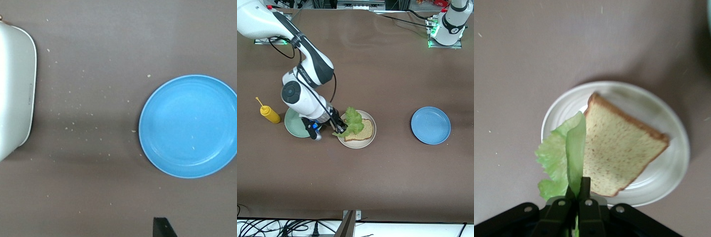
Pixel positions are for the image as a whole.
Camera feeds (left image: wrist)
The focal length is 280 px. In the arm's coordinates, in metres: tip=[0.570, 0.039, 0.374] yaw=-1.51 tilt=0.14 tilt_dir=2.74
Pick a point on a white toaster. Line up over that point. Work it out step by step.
White toaster: at (2, 98)
Going straight down, the gripper lands at: (96, 109)
Offset right in the picture ≈ -0.124 m
Offset up in the picture ≈ 0.045 m
Picture right, in the arm's axes = (cos(yaw), sin(yaw)) = (cos(-1.51), sin(-1.51)) = (0.061, -0.998)
Picture up, in the arm's axes = (-sin(yaw), cos(yaw)) = (0.998, 0.061)
Move = offset right × picture right + offset up × picture up = -0.124 × (0.061, -0.998) + 0.045 × (0.998, 0.061) = (0.037, 0.126) m
Goal = tip + move = (0.570, 0.039) + (0.037, 0.126) = (0.607, 0.165) m
Distance to move = √(0.037² + 0.126²) = 0.131 m
Lined up to begin with (within 0.02 m)? 0.131 ≥ 0.02, so no
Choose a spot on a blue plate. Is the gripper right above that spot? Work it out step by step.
Blue plate: at (193, 125)
Going straight down, the gripper lands at: (96, 109)
Offset right in the picture ≈ 0.185 m
Offset up in the picture ≈ -0.032 m
Picture right, in the arm's axes = (cos(yaw), sin(yaw)) = (cos(-1.51), sin(-1.51)) = (0.061, -0.998)
Picture up, in the arm's axes = (-sin(yaw), cos(yaw)) = (0.998, 0.061)
Move = offset right × picture right + offset up × picture up = 0.185 × (0.061, -0.998) + (-0.032) × (0.998, 0.061) = (-0.021, -0.187) m
Goal = tip + move = (0.570, 0.039) + (-0.021, -0.187) = (0.549, -0.148) m
Distance to move = √((-0.021)² + (-0.187)²) = 0.188 m
Lined up (within 0.02 m)? 0.188 ≥ 0.02, so no
